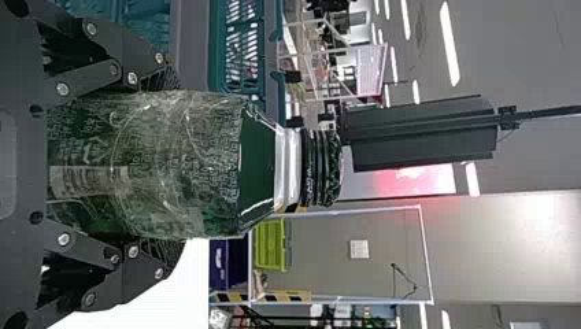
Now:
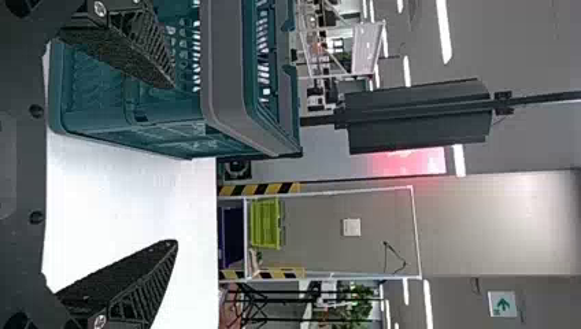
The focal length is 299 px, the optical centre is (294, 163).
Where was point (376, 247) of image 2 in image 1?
[384, 270]
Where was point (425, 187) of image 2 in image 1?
[435, 206]
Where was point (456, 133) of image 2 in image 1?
[462, 149]
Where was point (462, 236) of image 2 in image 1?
[476, 259]
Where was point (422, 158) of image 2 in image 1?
[433, 178]
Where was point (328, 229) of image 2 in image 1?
[335, 251]
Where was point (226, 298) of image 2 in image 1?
[231, 323]
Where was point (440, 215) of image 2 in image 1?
[452, 237]
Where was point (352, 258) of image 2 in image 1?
[361, 281]
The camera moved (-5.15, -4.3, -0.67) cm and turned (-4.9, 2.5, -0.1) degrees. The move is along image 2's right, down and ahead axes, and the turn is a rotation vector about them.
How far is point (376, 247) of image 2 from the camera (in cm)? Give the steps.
In image 1: (384, 270)
Lens distortion: small
With the camera's turn undone = (384, 270) rotated by (4.9, -2.5, 0.1) degrees = (368, 241)
Disparity in x = 368 - 376 = -8 px, too small to triangulate
Estimated depth ≈ 216.1 cm
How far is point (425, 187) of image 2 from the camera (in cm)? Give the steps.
In image 1: (435, 206)
Lens distortion: small
With the camera's turn undone = (435, 206) rotated by (4.9, -2.5, 0.1) degrees = (418, 180)
Disparity in x = 418 - 425 = -7 px, too small to triangulate
Estimated depth ≈ 215.9 cm
